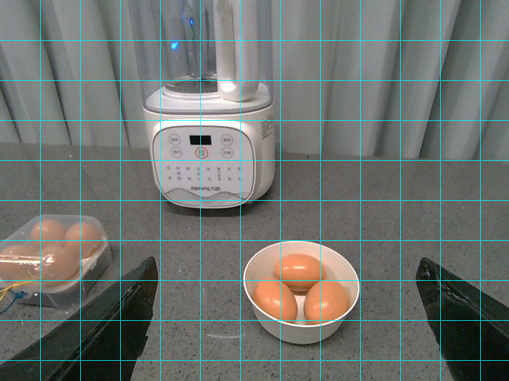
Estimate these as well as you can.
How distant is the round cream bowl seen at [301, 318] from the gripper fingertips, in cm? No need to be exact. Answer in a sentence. It measures 26 centimeters.
